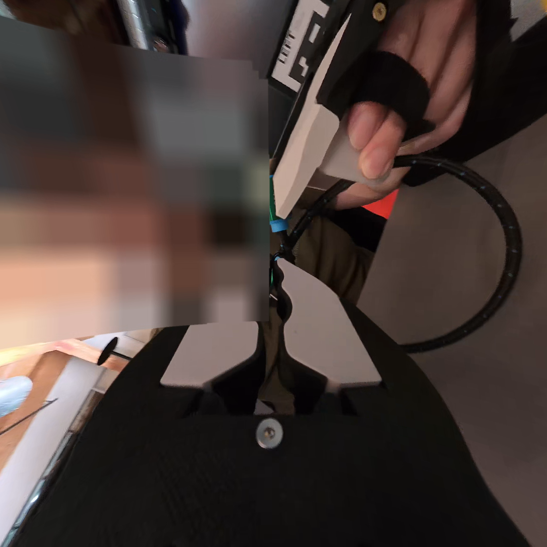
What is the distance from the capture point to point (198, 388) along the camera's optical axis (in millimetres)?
63

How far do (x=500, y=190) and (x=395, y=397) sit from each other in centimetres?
23.7

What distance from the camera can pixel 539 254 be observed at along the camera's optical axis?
151 millimetres

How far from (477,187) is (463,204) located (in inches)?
4.95

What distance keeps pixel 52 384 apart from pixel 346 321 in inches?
225.84

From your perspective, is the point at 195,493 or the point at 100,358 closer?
the point at 195,493

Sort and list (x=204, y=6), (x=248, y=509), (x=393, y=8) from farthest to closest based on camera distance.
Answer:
(x=204, y=6)
(x=393, y=8)
(x=248, y=509)

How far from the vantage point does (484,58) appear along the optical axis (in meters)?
0.120

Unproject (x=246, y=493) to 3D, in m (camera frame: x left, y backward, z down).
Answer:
(0.005, -0.042, 0.040)

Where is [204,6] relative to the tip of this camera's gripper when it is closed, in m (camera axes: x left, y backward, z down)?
(0.366, -1.081, -1.422)

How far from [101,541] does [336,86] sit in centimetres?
15.3

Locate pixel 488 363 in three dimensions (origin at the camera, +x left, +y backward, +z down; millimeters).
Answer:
(-140, -150, 59)

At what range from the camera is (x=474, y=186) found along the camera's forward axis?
13.0 cm

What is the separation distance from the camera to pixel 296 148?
0.116 meters

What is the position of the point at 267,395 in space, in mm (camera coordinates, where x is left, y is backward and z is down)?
(9, -385, 205)

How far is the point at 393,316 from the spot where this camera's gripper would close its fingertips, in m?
0.174

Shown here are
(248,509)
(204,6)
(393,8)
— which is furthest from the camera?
(204,6)

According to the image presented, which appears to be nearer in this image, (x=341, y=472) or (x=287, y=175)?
(x=341, y=472)

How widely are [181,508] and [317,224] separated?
15.45 inches

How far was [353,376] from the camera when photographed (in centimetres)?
6.6

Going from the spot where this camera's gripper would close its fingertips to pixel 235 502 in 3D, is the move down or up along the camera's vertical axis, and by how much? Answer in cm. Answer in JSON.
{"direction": "down", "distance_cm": 4.8}

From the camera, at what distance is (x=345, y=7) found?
0.367 feet

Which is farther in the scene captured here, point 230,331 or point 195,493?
point 230,331

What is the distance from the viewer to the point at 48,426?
3816mm

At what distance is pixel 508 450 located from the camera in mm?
124

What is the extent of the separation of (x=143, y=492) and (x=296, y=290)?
0.075 m

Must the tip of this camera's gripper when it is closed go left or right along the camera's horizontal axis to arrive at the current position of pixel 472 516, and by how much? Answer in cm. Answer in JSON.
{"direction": "right", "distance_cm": 3.6}
